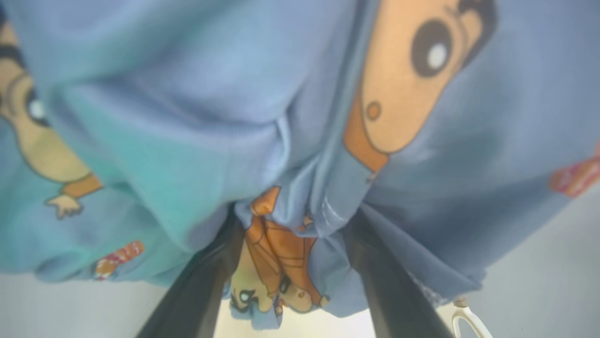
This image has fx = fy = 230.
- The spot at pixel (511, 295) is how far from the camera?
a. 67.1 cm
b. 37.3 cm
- b
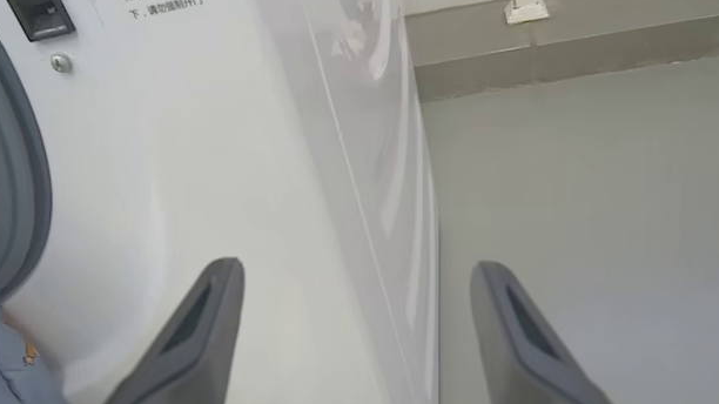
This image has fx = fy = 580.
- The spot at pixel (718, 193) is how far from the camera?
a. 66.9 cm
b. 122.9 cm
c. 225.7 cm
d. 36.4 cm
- a
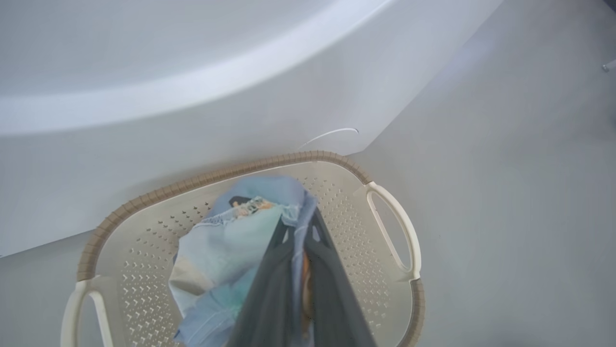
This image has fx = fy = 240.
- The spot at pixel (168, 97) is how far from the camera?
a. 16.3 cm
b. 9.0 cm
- a
